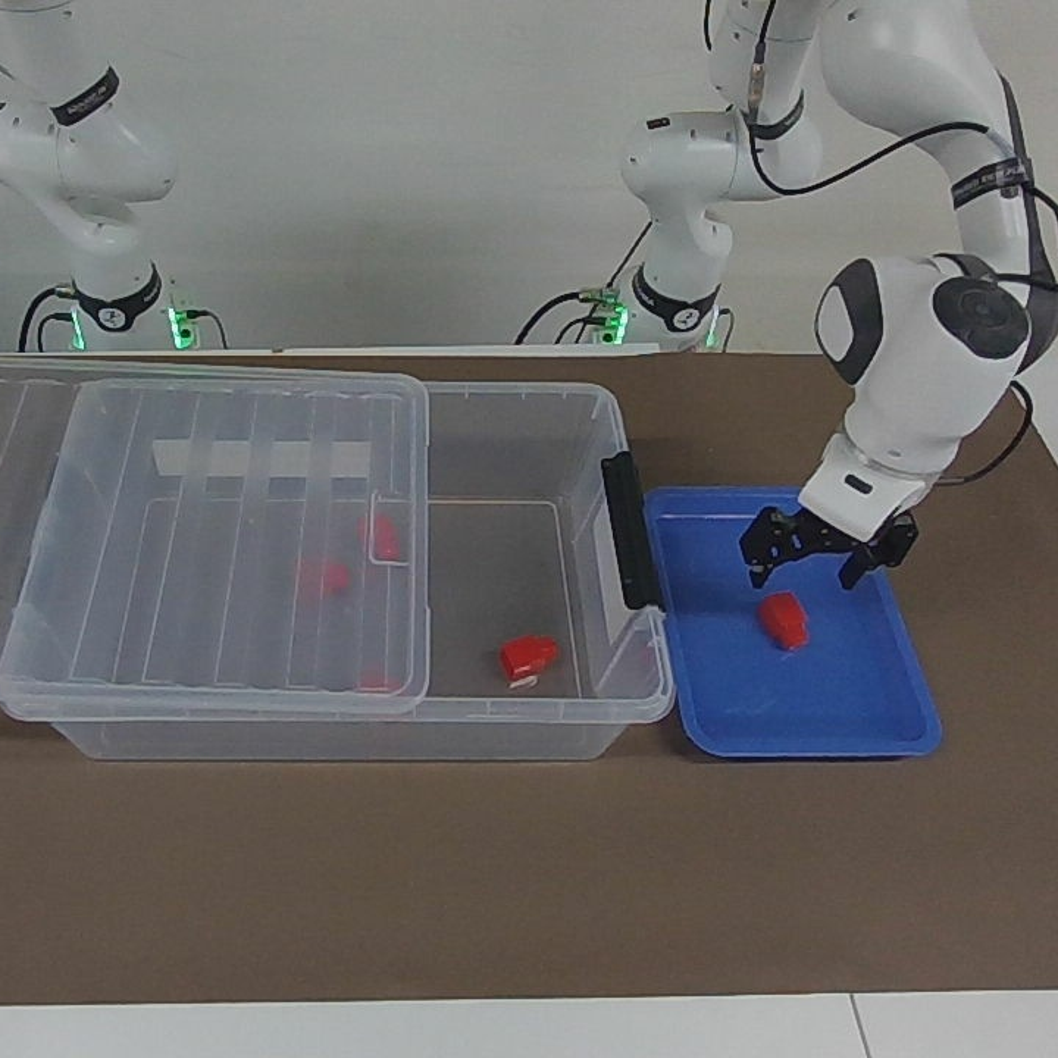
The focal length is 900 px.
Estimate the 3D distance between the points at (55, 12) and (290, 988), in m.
1.001
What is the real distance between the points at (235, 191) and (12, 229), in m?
0.451
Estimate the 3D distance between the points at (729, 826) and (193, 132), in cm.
143.8
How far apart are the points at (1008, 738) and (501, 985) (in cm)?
59.3
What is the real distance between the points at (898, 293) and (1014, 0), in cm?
124.7
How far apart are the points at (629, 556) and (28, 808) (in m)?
0.629
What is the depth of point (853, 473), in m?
0.734
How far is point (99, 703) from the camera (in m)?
0.750
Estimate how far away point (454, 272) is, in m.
1.918
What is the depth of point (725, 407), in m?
1.200
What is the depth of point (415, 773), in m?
0.902
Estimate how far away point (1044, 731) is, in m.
0.945
